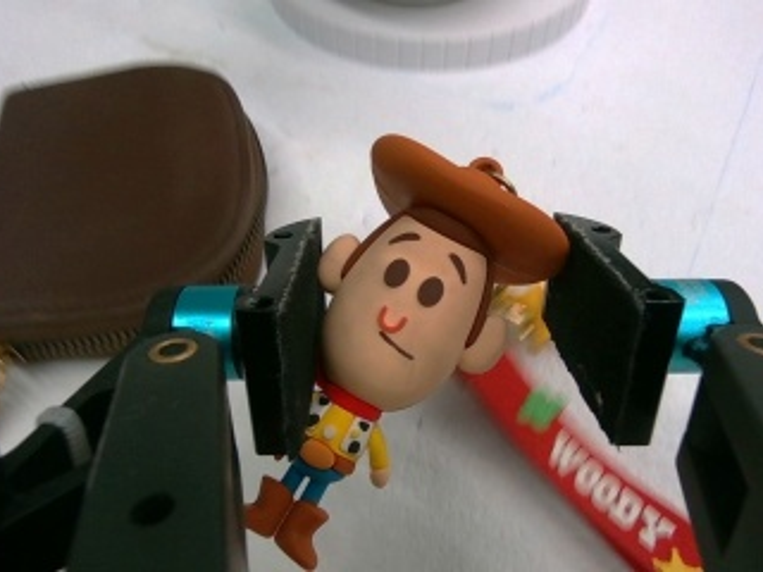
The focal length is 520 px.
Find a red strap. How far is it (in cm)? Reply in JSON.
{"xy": [649, 535], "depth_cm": 12.3}
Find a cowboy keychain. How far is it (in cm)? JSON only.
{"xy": [463, 239], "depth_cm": 9.8}
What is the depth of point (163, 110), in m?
0.174
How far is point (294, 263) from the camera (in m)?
0.089
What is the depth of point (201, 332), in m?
0.075
